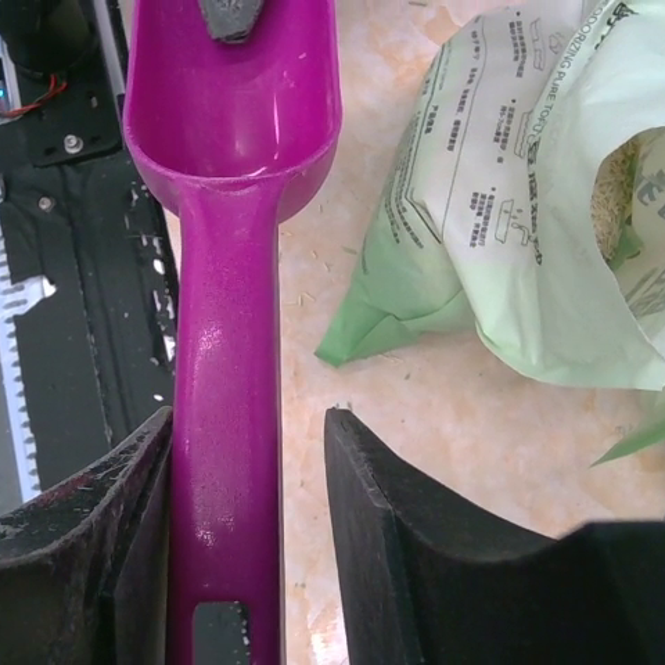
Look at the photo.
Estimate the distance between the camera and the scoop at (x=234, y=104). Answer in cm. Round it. 19 centimeters
